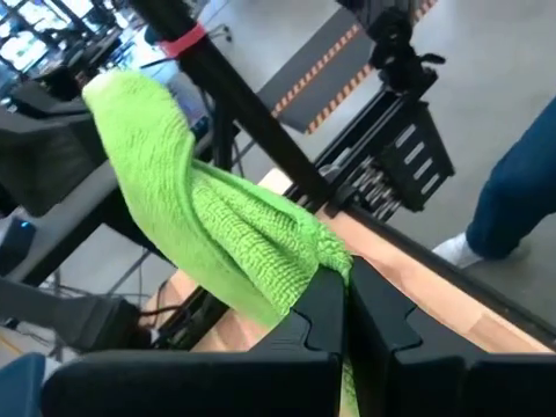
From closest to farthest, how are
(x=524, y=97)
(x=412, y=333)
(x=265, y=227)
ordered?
(x=412, y=333)
(x=265, y=227)
(x=524, y=97)

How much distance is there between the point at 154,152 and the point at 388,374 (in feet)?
0.350

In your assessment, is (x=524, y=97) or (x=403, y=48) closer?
(x=403, y=48)

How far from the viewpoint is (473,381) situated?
0.121ft

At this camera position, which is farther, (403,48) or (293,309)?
(403,48)

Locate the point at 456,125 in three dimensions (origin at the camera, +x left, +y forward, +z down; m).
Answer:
(-0.782, 1.572, -0.362)

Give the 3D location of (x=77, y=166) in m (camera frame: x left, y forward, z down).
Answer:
(0.116, 0.228, -0.025)

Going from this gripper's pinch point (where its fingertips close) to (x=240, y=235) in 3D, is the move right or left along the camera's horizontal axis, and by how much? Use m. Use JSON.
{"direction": "left", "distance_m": 0.031}

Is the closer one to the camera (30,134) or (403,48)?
(30,134)

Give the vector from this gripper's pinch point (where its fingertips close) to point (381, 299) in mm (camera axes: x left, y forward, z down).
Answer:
(-2, -32, -1)

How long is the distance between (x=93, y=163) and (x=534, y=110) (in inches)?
64.46

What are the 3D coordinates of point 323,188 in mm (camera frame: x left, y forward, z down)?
(-71, 572, -31)

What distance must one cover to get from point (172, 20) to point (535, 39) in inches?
71.13

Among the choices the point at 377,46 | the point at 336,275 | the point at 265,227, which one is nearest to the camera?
the point at 336,275

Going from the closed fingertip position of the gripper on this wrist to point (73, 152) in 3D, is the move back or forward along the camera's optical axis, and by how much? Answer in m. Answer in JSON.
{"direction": "forward", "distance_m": 0.116}

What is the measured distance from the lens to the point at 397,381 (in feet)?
0.193

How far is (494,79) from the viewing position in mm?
1593

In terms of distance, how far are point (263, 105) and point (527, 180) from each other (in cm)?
60.1

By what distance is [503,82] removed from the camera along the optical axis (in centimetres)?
154.8

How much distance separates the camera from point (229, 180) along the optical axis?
0.128 meters

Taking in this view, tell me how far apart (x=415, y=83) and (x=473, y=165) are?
1001 mm

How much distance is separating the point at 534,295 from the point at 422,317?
1.268 m

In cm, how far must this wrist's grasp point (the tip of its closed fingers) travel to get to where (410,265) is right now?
37.7

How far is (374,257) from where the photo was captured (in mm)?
488

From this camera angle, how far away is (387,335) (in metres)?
0.064

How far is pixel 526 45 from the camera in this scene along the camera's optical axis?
1586 millimetres

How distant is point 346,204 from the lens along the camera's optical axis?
0.558 m
